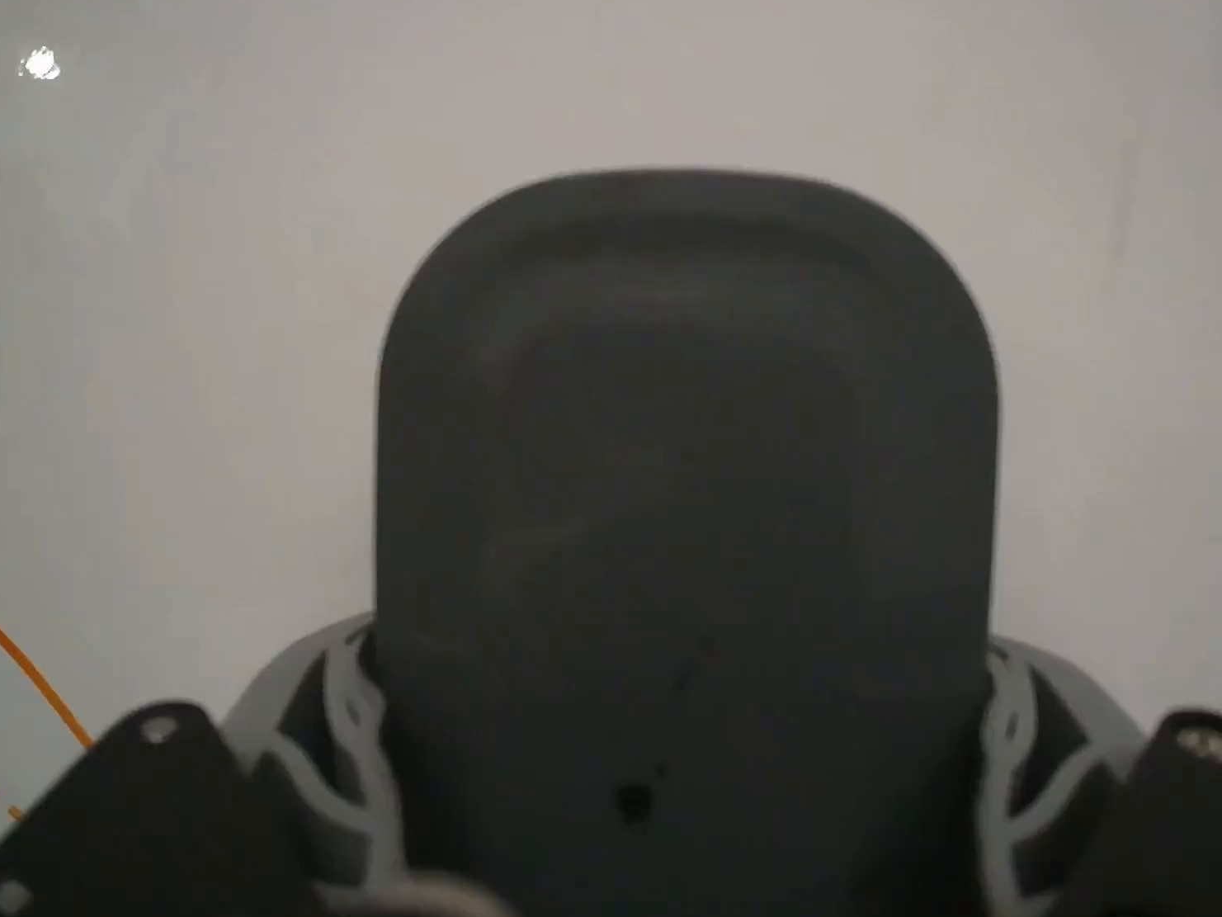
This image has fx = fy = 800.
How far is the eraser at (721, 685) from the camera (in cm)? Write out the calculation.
True size ~ 7.5 cm
Edge pixels: (380, 672), (988, 696)
Size in the image = sqrt((988 - 380)**2 + (696 - 672)**2) = 608 px
Depth = focal length * true size / size in the image = 800 * 7.5 / 608 = 9.9 cm
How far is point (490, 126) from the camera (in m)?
0.20
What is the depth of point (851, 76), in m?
0.20
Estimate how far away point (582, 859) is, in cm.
9.4
